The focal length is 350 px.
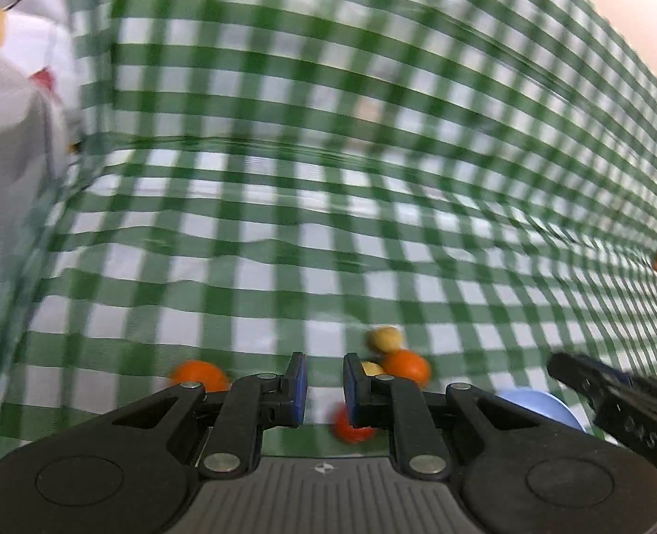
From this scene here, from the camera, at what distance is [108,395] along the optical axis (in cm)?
19.9

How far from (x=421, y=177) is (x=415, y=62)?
0.17m

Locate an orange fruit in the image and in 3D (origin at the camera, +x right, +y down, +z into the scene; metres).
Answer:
[407, 364], at (0.065, 0.079, 0.273)

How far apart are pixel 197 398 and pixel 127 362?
179 millimetres

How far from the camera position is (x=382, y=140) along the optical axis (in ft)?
1.49

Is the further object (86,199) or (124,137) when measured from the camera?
(124,137)

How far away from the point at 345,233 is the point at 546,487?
34.7cm

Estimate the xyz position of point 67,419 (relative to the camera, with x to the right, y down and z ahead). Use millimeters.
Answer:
(-180, 103, 173)

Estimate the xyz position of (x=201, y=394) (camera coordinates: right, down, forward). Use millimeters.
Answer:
(-35, 35, 87)

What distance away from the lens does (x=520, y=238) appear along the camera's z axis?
0.49 m

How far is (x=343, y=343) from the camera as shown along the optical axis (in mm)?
299

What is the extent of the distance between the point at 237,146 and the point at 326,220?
0.15 metres

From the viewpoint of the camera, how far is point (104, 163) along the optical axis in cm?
32.6

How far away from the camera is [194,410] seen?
80mm

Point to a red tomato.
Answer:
[350,427]

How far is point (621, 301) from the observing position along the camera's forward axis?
0.52 m

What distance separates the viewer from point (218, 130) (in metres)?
0.40

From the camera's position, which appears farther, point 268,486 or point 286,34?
point 286,34

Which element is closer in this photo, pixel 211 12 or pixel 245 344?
pixel 245 344

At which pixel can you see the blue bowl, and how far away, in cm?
(543, 405), 28.7 cm
